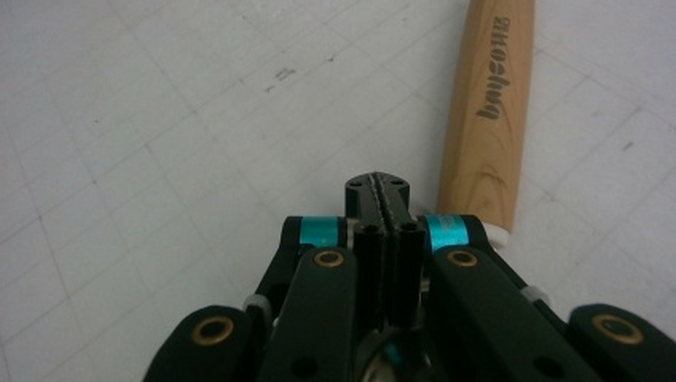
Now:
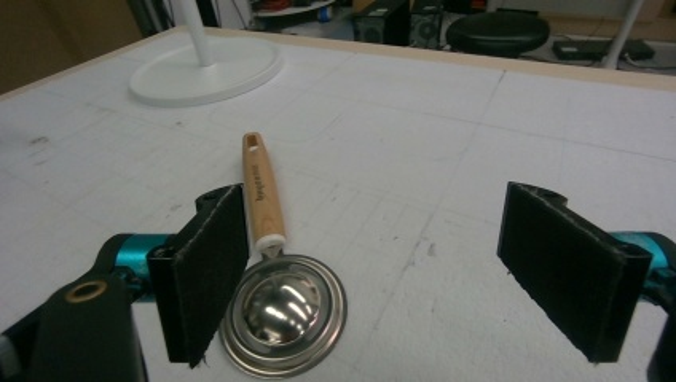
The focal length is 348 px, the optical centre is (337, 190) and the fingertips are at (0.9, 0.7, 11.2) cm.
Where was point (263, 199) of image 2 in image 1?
[496, 117]
